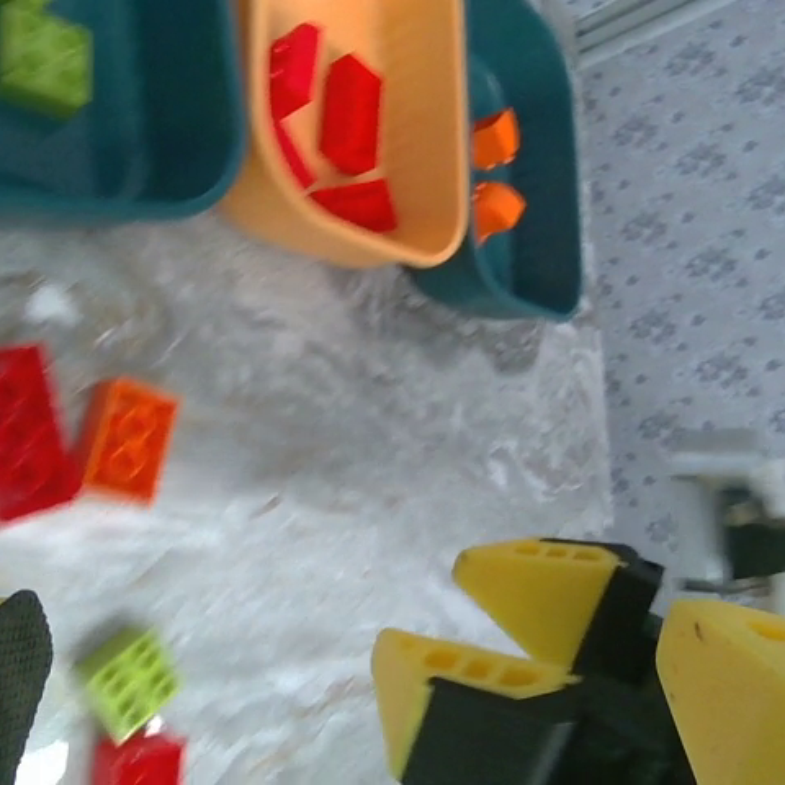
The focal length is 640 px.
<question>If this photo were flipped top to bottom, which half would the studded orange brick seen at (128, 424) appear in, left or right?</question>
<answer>left</answer>
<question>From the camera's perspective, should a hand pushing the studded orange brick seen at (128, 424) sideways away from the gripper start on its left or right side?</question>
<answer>right</answer>
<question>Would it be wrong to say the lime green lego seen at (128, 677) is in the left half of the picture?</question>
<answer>no</answer>
